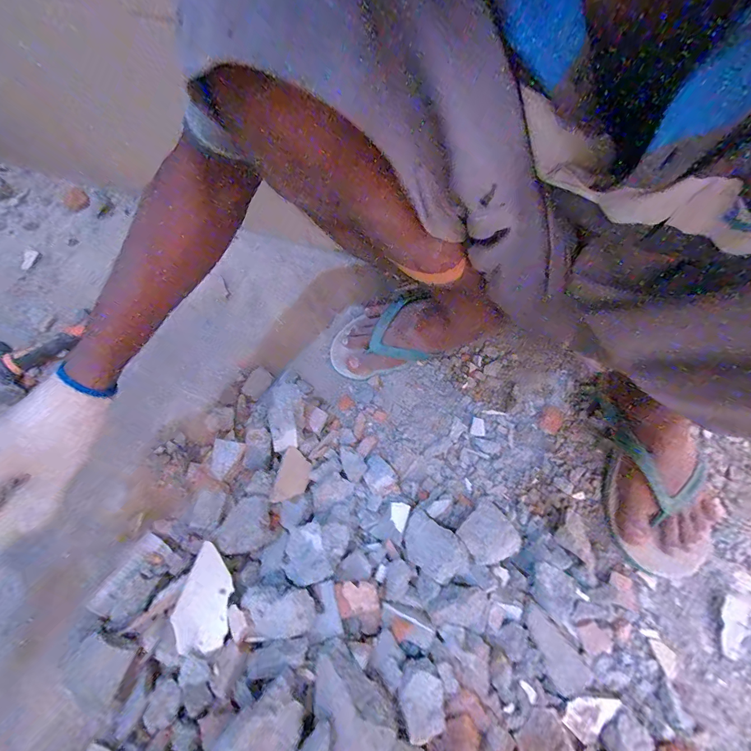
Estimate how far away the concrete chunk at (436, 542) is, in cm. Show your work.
Edge pixels: (406, 525), (467, 570)
Physical size ≈ 8.6 cm
Apparent size = sqrt((467 - 406)^2 + (570 - 525)^2) = 76 px
Focal length ≈ 350 px
Depth = focal length * physical size / apparent size = 350 * 8.6 / 76 = 39.6 cm
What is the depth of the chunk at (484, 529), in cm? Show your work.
Edge pixels: (478, 503), (514, 555)
Physical size ≈ 7.4 cm
Apparent size = sqrt((514 - 478)^2 + (555 - 503)^2) = 63 px
Depth = focal length * physical size / apparent size = 350 * 7.4 / 63 = 41.1 cm
